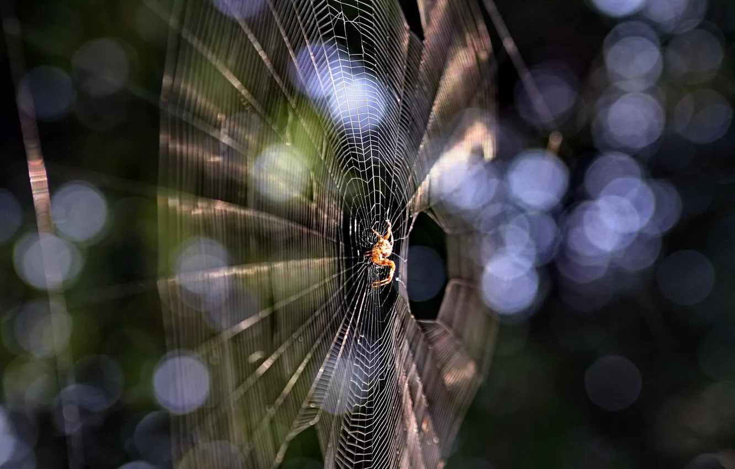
Input: Give your best guess for how wide the orange spider @ (383, 254) is. I need it in cm.
Output: About 0.8cm across.
Input: The orange spider @ (383, 254): how long? I need it in cm.
Output: I'd put the orange spider @ (383, 254) at 1.9cm.
